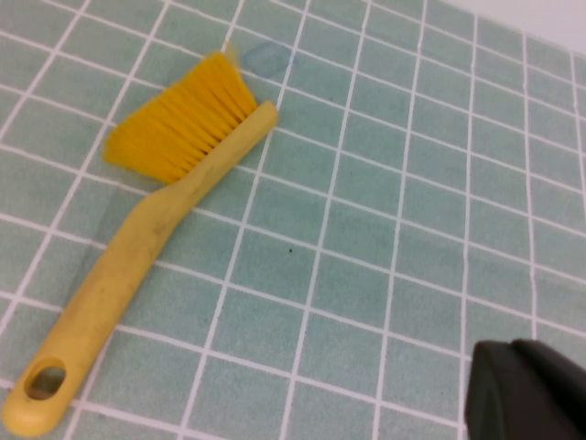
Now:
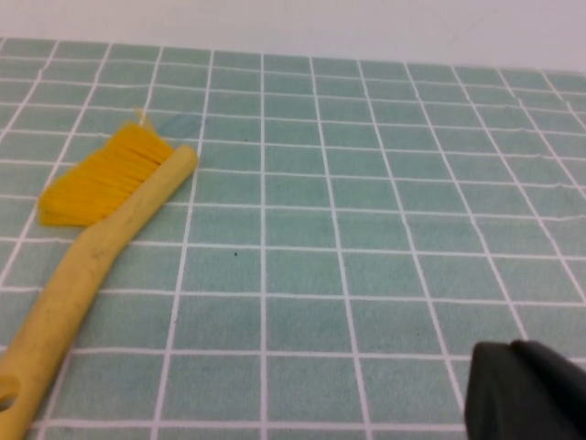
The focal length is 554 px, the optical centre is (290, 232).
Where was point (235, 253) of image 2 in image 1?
[290, 249]
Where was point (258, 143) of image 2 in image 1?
[343, 107]
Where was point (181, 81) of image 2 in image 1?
out of view
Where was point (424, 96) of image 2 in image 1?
[531, 89]
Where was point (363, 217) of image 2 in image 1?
[426, 238]
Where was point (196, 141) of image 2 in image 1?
[279, 86]
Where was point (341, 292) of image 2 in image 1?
[381, 325]
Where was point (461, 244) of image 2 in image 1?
[512, 298]
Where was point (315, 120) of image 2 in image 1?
[409, 90]
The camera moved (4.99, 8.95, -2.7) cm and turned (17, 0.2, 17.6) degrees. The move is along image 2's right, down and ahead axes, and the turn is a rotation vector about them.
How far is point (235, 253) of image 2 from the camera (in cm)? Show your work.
Match in image 1: (290, 249)
Lens distortion: small
Corrected for the turn = (290, 249) rotated by (-17, -0.2, -17.6) degrees = (320, 417)
Shift in y = 417 − 253 = 164 px
Pixels from centre = 417 − 232 = 185 px
Depth = (focal length × move down − pixels from centre × move ahead) / shift = (554 × 8.95 − 185 × (-2.7)) / 164 = (4958.3 − (-499.5)) / 164 = 5457.8 / 164 = 33.3 cm
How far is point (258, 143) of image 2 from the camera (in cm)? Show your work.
Match in image 1: (343, 107)
Lens distortion: small
Corrected for the turn = (343, 107) rotated by (-17, -0.2, -17.6) degrees = (325, 261)
Shift in y = 261 − 143 = 118 px
Pixels from centre = 261 − 232 = 29 px
Depth = (focal length × move down − pixels from centre × move ahead) / shift = (554 × 8.95 − 29 × (-2.7)) / 118 = (4958.3 − (-78.3)) / 118 = 5036.6 / 118 = 42.7 cm
